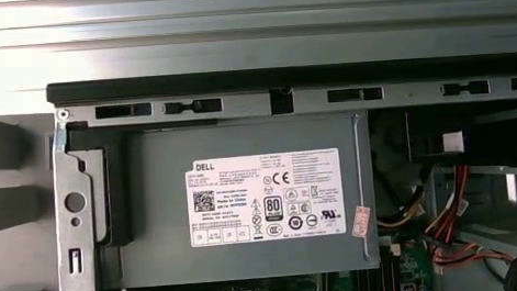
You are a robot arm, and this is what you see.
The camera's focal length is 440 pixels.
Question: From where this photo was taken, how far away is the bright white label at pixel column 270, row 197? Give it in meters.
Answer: 0.216

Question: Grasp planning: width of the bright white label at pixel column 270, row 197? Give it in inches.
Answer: 1.7

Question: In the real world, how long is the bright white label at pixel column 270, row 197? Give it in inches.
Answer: 3.0

